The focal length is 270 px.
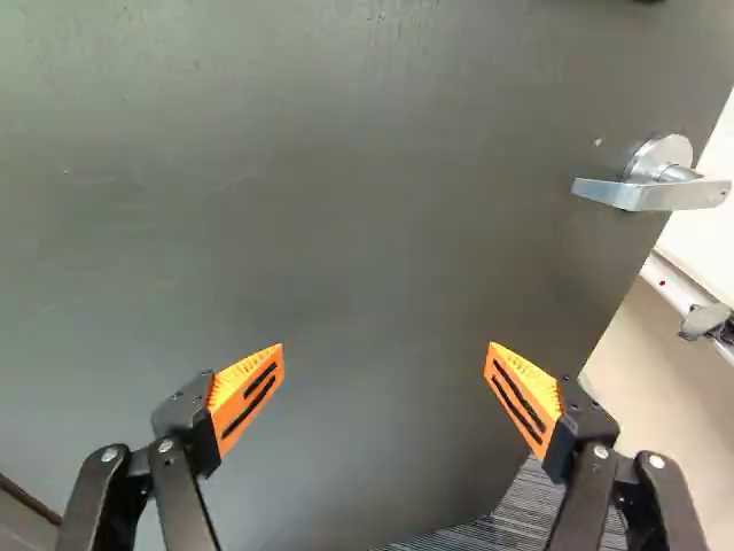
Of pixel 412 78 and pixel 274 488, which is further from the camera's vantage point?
pixel 274 488

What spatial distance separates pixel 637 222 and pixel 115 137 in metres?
0.530

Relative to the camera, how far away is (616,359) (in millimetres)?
1091

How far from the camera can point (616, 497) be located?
0.335 ft

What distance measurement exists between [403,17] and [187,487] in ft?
0.944

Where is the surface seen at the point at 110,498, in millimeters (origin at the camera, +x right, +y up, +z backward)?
(-88, -70, -87)

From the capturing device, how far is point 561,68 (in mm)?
229

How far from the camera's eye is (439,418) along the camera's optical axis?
46.5cm

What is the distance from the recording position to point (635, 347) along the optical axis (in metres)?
1.010

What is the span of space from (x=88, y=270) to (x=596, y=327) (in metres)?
0.635

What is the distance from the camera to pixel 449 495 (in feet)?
2.158

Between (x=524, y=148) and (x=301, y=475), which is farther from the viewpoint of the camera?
(x=301, y=475)

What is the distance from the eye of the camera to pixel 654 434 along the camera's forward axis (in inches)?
33.41

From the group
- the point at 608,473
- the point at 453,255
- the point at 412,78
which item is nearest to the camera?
the point at 608,473

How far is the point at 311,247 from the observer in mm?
261

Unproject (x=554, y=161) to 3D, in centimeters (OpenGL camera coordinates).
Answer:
(17.7, 12.6, -27.0)

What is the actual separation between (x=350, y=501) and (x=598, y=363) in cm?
120.9

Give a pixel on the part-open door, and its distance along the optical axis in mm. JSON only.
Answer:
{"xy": [344, 218], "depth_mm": 255}
